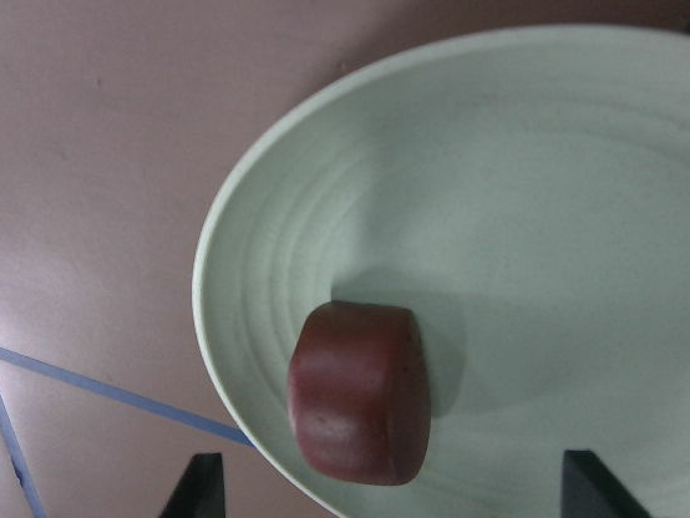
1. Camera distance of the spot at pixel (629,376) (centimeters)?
About 17 cm.
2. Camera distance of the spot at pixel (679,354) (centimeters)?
About 16 cm.
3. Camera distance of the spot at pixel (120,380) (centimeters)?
About 26 cm.
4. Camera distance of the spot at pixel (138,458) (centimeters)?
About 29 cm.
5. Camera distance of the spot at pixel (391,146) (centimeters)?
About 15 cm.
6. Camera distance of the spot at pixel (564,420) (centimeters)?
About 19 cm.
